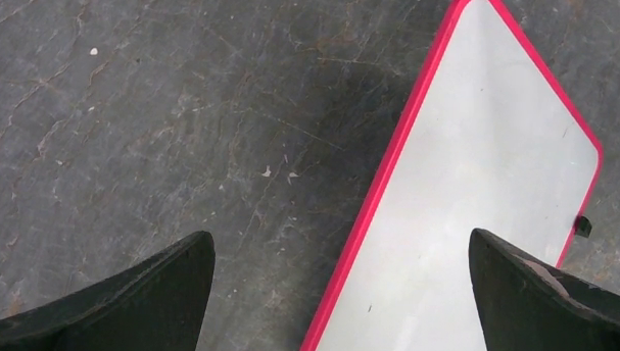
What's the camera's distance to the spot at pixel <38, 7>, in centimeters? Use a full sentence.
The distance between the lens and the spot at pixel <38, 7> is 44.6 centimeters.

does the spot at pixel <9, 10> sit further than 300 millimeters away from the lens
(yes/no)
yes

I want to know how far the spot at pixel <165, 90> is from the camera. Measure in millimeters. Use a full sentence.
Relative to the camera, the spot at pixel <165, 90> sits at a depth of 440 millimeters.

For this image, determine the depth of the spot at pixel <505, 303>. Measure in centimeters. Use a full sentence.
From where the picture was taken, the spot at pixel <505, 303> is about 11.1 centimeters away.

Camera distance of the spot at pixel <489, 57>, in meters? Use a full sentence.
The estimated depth of the spot at pixel <489, 57> from the camera is 0.247 meters.

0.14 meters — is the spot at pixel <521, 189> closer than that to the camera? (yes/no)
no

